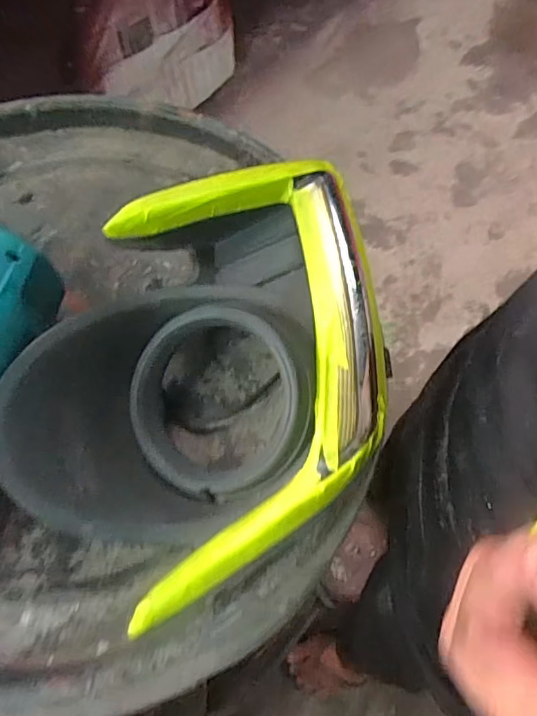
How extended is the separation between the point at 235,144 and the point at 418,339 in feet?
3.648

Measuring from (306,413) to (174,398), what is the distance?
0.102m

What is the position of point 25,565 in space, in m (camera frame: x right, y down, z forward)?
(-0.134, 0.114, 0.276)

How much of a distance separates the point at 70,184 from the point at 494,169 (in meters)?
1.613

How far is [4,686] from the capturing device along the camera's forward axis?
23.4cm

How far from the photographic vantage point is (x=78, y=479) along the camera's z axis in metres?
0.252

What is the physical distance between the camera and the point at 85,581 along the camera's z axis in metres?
0.274

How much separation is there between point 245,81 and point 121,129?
137.5 centimetres

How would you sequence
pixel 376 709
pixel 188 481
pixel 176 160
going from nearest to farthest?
pixel 188 481 → pixel 176 160 → pixel 376 709

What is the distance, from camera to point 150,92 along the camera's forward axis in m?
1.400

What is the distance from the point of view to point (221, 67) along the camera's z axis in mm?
1501

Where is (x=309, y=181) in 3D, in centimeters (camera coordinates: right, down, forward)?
(2.6, -11.3, 32.0)

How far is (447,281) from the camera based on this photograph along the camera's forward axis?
1.471 meters

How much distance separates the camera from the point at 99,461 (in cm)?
26.1

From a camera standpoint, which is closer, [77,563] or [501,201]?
[77,563]

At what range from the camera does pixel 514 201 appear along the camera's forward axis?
1579 mm

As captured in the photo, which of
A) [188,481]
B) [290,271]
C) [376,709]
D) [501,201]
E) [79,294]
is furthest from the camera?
[501,201]

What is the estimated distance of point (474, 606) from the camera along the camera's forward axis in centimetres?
17.0

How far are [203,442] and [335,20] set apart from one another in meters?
1.942

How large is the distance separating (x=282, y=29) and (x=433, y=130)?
621 millimetres

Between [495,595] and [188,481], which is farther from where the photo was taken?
[188,481]

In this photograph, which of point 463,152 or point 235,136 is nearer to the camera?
point 235,136

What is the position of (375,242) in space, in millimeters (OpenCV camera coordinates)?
(325, -352, 1526)
